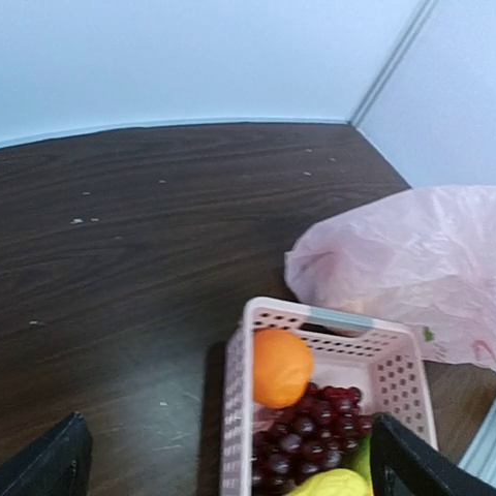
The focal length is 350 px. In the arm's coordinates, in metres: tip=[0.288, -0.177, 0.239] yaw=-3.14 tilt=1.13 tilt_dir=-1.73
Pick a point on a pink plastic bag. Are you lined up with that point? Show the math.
Pink plastic bag: at (448, 260)
Going straight down, the gripper lands at: (145, 471)
Error right in the picture: about 0.233 m
Error up in the picture: about 0.162 m
Picture right, in the arm's axes = (cos(yaw), sin(yaw)) = (cos(-3.14), sin(-3.14)) = (-1.000, -0.002)
Picture up, in the arm's axes = (-sin(yaw), cos(yaw)) = (0.002, -1.000)
Move = error right * picture right + error up * picture up = 0.233 * (-1.000, -0.002) + 0.162 * (0.002, -1.000) = (-0.233, -0.162) m
Goal = tip + move = (0.288, -0.177) + (-0.233, -0.162) = (0.055, -0.339) m
Distance to move = sqrt((-0.233)^2 + (-0.162)^2) = 0.284 m
Lined up (within 0.02 m)? 0.284 >= 0.02, so no
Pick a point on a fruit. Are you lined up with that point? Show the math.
Fruit: at (283, 364)
Going straight down, the gripper lands at: (145, 471)
Error right in the picture: about 0.102 m
Error up in the picture: about 0.095 m
Picture right, in the arm's axes = (cos(yaw), sin(yaw)) = (cos(-3.14), sin(-3.14)) = (-1.000, -0.002)
Picture up, in the arm's axes = (-sin(yaw), cos(yaw)) = (0.002, -1.000)
Move = error right * picture right + error up * picture up = 0.102 * (-1.000, -0.002) + 0.095 * (0.002, -1.000) = (-0.102, -0.095) m
Goal = tip + move = (0.288, -0.177) + (-0.102, -0.095) = (0.186, -0.272) m
Distance to move = sqrt((-0.102)^2 + (-0.095)^2) = 0.139 m
Lined up (within 0.02 m)? 0.139 >= 0.02, so no
